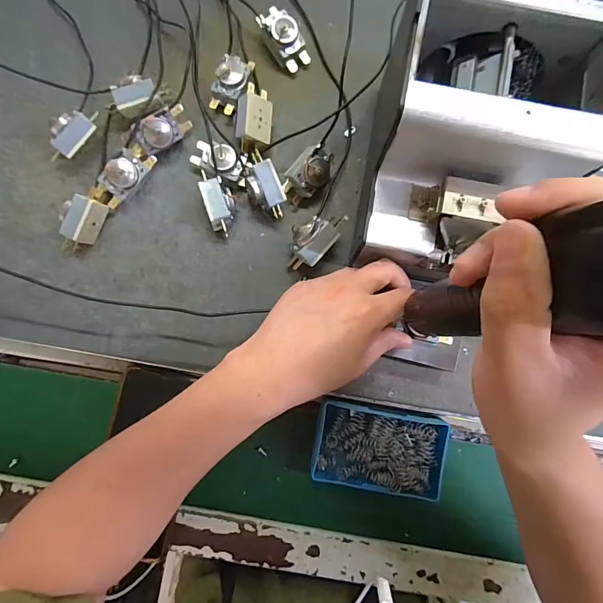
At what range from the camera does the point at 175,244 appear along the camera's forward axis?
36.0 centimetres

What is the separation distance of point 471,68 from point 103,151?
0.318m

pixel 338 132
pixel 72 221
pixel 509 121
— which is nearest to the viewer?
pixel 509 121

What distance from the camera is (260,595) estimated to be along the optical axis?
1.209 ft

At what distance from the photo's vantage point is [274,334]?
0.264m

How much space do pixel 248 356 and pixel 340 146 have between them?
22.4cm

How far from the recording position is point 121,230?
0.359 meters

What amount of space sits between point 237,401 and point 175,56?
13.52 inches

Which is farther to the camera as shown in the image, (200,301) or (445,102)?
(200,301)

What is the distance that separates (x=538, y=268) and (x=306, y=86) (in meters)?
0.331

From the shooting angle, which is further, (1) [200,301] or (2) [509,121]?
(1) [200,301]

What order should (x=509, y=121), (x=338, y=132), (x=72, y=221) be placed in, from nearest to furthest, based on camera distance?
(x=509, y=121)
(x=72, y=221)
(x=338, y=132)

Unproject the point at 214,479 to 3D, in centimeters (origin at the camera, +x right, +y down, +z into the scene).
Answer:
(-8.2, 16.9, 37.0)

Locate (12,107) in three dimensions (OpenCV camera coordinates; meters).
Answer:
(-0.283, -0.190, 0.383)

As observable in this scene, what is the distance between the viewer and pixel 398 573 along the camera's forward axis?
355 millimetres

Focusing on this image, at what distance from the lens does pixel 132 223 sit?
14.19 inches

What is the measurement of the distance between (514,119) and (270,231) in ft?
0.681

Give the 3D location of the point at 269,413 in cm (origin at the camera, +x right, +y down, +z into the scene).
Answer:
(-2.1, 7.4, 25.8)

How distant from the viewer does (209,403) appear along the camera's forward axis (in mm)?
255

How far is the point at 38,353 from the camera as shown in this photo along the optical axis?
0.368m

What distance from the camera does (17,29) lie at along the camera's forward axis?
0.376 metres

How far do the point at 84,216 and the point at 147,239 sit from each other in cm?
5.3
